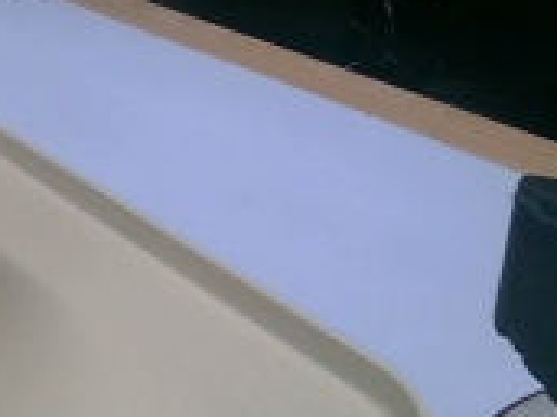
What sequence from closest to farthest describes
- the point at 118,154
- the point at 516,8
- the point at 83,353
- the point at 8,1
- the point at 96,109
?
the point at 83,353 → the point at 118,154 → the point at 96,109 → the point at 8,1 → the point at 516,8

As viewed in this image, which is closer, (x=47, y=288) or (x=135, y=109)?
(x=47, y=288)

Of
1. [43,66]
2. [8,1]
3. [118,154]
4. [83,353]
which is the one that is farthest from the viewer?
[8,1]

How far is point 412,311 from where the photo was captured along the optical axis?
32.0 cm

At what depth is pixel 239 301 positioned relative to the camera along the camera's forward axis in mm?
296

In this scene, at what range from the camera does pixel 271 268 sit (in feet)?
1.089

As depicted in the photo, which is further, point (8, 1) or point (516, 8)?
point (516, 8)

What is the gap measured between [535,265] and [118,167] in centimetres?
31.9

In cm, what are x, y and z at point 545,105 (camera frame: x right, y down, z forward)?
(58.5, -23.5, 174.6)

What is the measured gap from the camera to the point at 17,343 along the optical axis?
0.265 metres

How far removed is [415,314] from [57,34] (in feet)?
1.227

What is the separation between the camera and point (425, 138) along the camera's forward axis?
1.493ft

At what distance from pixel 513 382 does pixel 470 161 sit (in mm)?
172

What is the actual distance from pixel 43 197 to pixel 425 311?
0.609 ft

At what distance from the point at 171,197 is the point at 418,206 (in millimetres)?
127

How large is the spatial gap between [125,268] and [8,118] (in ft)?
0.558

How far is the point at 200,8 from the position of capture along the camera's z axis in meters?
1.652

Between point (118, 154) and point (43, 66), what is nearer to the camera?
point (118, 154)

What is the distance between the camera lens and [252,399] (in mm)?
262

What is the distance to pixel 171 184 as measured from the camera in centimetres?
38.0

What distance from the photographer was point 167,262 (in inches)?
12.36

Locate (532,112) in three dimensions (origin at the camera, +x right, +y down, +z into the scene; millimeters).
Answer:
(564, -224, 1767)

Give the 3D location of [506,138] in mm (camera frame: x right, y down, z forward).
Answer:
(147, -48, 511)
